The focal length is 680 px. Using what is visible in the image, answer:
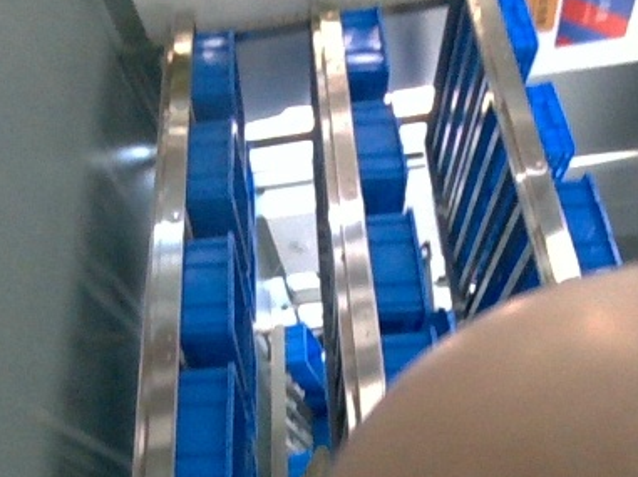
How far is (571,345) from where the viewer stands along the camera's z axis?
2.91 inches

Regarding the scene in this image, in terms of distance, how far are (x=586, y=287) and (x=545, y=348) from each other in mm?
11

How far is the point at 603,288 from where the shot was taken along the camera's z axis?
3.14 inches

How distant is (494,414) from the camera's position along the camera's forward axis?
0.234 feet

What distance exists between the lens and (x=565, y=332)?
0.076 m

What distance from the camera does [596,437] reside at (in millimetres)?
65

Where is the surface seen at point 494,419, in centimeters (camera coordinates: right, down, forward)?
(1.9, 2.0, 7.1)

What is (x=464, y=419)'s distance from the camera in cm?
7.2

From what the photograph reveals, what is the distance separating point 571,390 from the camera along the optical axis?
2.74 inches

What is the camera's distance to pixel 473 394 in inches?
2.93

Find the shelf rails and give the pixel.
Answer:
[339, 226]

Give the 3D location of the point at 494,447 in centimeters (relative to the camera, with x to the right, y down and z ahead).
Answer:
(1.8, 2.2, 6.9)

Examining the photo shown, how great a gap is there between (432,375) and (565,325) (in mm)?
16
